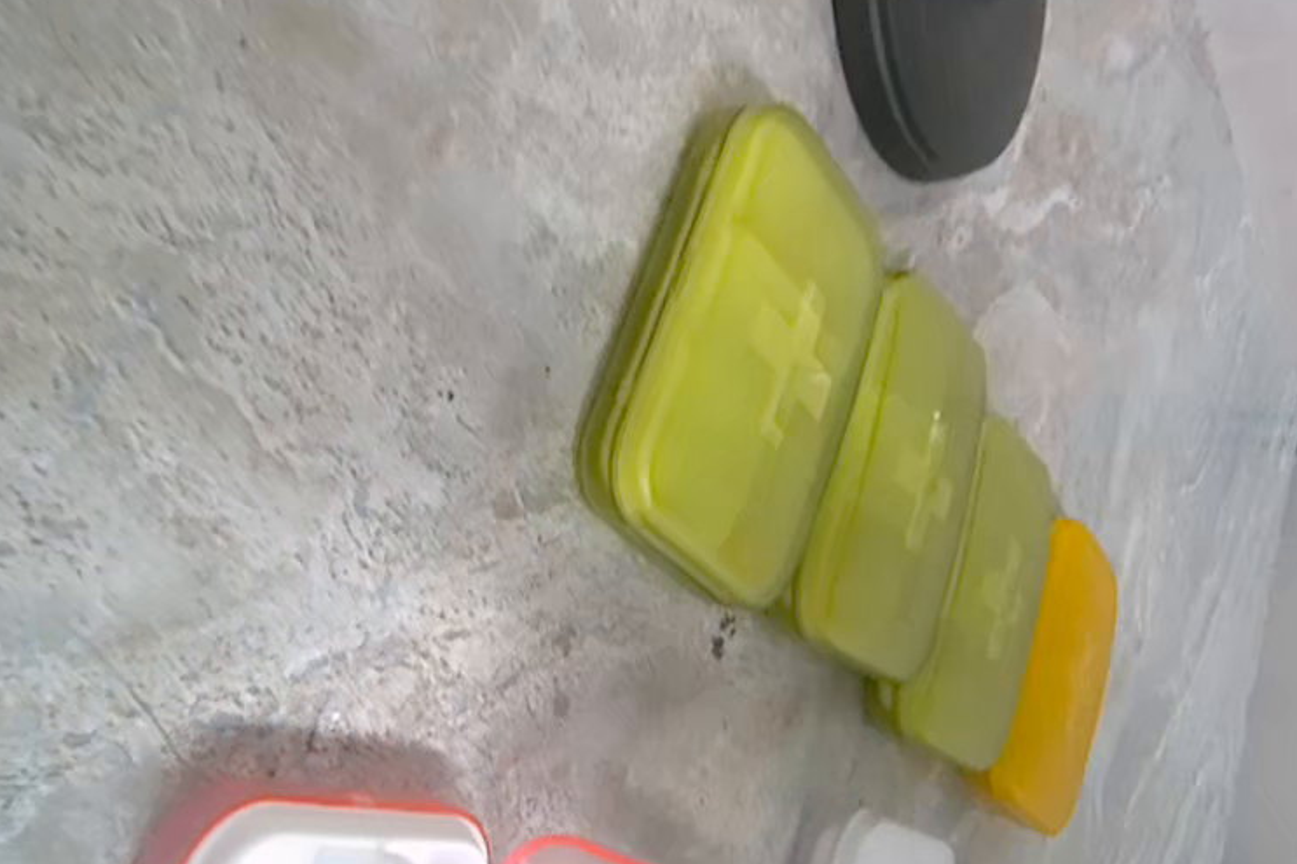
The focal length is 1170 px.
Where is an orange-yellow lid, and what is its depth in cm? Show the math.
Location: (1039, 767)
Edges: (1018, 820), (1101, 546)
Apparent size = sqrt((1101 - 1018)**2 + (820 - 546)**2) = 286 px
Actual size ~ 9.3 cm
Distance = focal length * actual size / apparent size = 1170 * 9.3 / 286 = 38.0 cm
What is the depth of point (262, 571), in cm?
18.5
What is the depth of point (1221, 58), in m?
0.592
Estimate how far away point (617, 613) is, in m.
0.251
